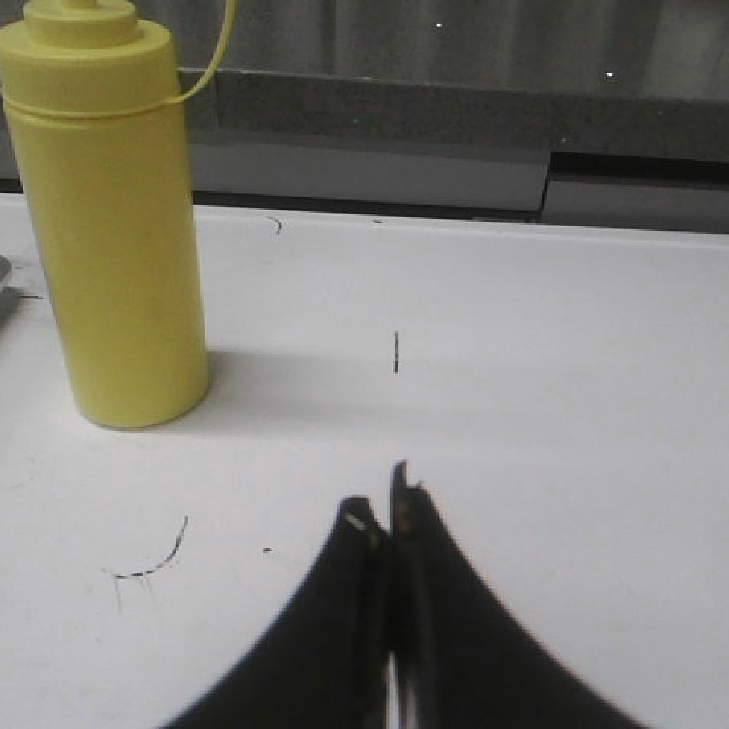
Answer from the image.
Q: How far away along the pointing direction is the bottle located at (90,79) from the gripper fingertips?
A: Roughly 16.5 centimeters.
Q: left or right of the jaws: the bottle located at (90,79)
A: That's left.
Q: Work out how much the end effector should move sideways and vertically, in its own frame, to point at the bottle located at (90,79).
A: Move 9.8 centimeters to the left and 6.6 centimeters up.
